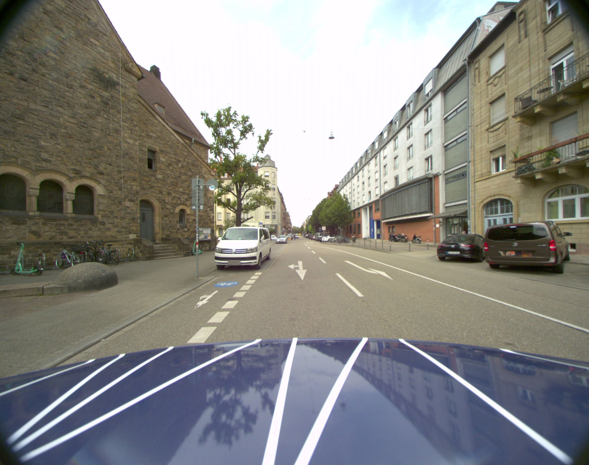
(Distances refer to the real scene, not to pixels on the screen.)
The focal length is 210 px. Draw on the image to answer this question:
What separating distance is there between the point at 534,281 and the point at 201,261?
1441 cm

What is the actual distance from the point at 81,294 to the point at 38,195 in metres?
6.72

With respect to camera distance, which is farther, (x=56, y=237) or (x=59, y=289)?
(x=56, y=237)

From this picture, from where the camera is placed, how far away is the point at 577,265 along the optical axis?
28.5 ft

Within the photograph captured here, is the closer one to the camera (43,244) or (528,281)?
(528,281)

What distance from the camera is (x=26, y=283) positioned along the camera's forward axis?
671 cm

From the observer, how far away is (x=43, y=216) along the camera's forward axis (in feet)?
28.8

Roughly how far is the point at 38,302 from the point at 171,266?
5130 mm

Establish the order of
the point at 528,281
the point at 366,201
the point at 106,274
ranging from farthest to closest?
1. the point at 366,201
2. the point at 528,281
3. the point at 106,274

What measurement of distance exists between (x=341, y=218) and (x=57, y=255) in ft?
143

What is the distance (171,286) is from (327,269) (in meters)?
6.31

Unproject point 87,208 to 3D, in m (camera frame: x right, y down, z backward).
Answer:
(-10.17, -1.28, -10.09)

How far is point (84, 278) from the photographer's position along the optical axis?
5.58 m

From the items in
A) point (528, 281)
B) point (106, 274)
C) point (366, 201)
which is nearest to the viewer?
point (106, 274)

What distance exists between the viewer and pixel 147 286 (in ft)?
21.9

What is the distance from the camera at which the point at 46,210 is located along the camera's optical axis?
887 cm

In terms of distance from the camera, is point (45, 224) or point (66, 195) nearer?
point (45, 224)

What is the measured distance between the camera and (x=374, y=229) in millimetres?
40083

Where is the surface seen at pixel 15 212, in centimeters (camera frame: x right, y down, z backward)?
(-1102, -87, -814)

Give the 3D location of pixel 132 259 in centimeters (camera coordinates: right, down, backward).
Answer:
(-849, 131, -1078)

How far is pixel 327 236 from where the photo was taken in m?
39.9

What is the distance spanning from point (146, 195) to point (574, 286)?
771 inches

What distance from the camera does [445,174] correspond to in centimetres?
2044
